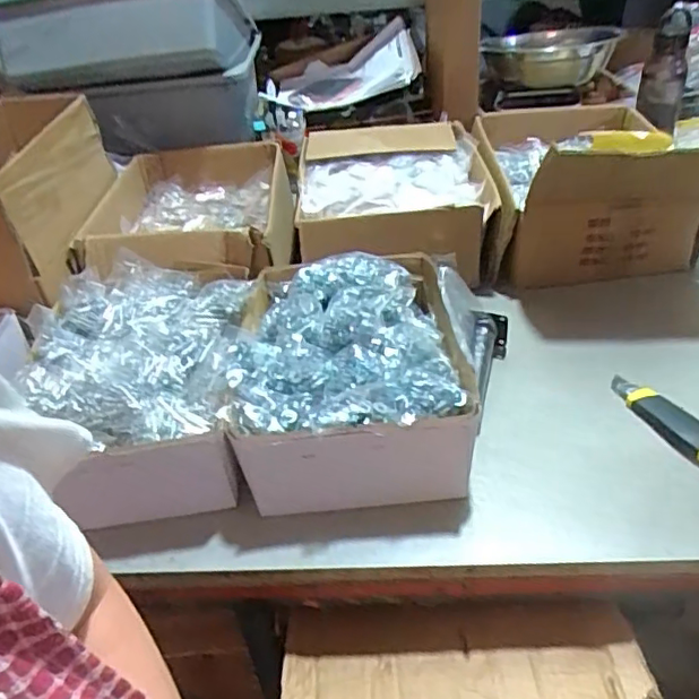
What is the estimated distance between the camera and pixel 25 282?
765 mm

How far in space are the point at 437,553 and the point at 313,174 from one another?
1.854ft

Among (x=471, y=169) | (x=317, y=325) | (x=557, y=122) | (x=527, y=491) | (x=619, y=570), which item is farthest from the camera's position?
(x=557, y=122)

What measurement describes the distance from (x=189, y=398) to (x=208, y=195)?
1.668ft

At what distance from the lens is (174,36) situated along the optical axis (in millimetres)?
1005

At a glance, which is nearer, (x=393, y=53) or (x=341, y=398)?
(x=341, y=398)

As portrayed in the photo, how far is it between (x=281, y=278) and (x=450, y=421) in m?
0.30

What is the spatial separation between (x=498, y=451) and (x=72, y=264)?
57.4 centimetres

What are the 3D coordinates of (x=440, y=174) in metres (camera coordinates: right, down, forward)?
(0.130, -0.249, 0.921)

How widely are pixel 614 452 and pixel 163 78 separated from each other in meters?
0.90

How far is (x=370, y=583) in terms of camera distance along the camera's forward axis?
0.58m

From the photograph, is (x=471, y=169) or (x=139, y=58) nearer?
(x=471, y=169)

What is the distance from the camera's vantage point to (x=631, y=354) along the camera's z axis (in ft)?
2.43

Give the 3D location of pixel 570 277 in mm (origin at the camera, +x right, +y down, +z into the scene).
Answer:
(297, -96, 867)

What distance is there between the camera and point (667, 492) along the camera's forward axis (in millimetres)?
593

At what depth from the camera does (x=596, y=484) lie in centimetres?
61.2

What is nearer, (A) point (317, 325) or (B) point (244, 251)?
(A) point (317, 325)

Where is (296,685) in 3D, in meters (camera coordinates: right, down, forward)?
(-0.047, 0.299, 0.574)

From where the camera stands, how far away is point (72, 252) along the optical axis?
0.82 meters

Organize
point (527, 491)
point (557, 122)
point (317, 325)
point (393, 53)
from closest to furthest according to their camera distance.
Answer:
point (527, 491), point (317, 325), point (557, 122), point (393, 53)

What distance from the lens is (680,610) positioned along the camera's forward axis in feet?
2.92

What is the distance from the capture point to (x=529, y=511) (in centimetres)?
60.3

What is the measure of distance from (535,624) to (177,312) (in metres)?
0.48
